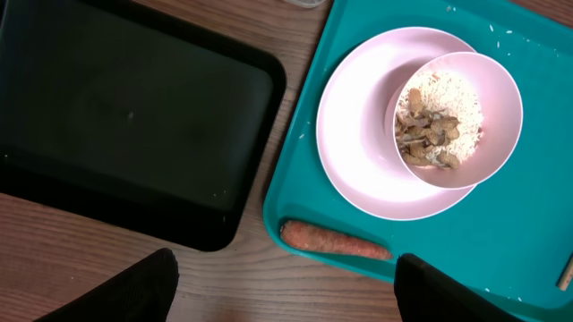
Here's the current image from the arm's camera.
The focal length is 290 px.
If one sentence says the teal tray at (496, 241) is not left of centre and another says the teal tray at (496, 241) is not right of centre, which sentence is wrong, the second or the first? The second.
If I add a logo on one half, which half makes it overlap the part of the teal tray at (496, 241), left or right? Right.
